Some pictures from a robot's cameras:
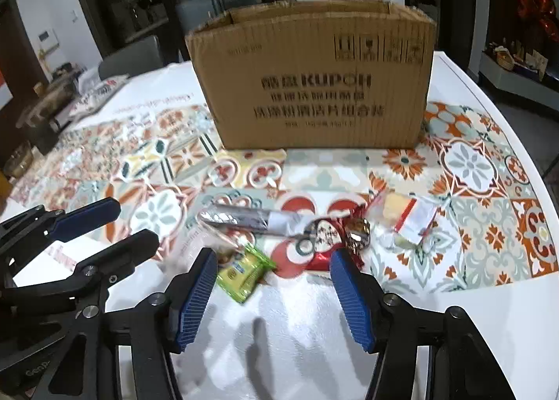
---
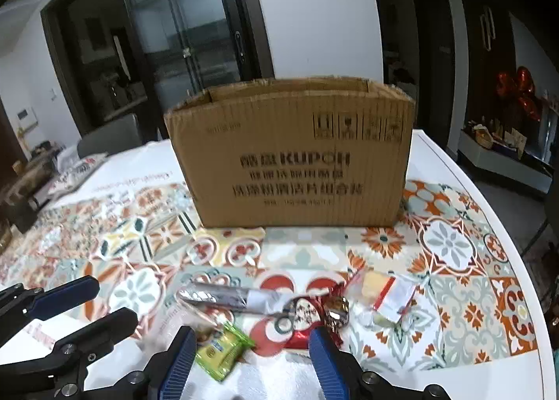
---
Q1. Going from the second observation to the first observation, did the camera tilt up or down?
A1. Down

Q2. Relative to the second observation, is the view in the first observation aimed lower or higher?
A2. Lower

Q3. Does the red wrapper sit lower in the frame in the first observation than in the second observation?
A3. No

